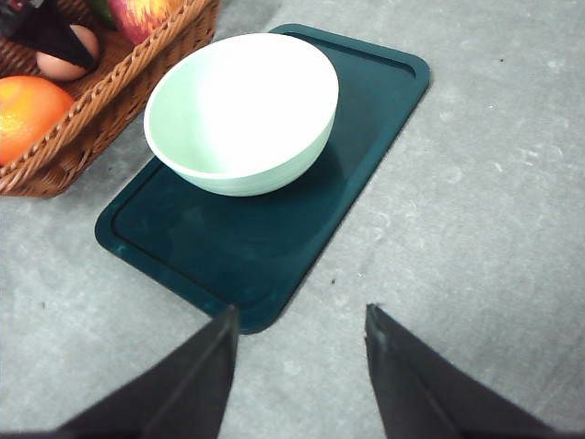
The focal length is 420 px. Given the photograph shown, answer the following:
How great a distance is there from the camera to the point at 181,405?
7.9 cm

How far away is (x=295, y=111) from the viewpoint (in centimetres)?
32.0

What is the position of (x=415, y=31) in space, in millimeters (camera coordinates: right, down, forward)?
(111, -170, 379)

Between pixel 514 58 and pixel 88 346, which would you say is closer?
pixel 88 346

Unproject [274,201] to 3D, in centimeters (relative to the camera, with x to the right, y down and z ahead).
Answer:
(-1.3, -1.3, 30.6)

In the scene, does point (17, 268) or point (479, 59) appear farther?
point (479, 59)

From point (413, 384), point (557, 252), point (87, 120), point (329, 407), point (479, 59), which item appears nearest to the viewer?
point (413, 384)

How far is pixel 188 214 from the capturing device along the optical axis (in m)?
0.312

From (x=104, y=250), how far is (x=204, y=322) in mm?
101

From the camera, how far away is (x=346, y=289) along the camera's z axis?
0.268m

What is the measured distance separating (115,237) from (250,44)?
0.174 metres

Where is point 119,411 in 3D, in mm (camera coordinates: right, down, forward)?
(-30, 33, 73)

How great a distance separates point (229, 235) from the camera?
0.297 meters

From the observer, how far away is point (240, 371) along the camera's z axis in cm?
25.3

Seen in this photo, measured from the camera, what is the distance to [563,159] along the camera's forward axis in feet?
0.951

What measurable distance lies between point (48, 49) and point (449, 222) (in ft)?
1.123

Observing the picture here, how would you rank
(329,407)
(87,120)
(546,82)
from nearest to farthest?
(329,407), (87,120), (546,82)

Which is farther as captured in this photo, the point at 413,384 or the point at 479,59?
the point at 479,59

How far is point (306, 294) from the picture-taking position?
27.0 centimetres

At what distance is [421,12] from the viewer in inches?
15.35

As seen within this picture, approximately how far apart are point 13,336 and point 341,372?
223 mm

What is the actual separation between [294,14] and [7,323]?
14.33 inches

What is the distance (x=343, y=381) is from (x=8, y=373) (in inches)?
8.56
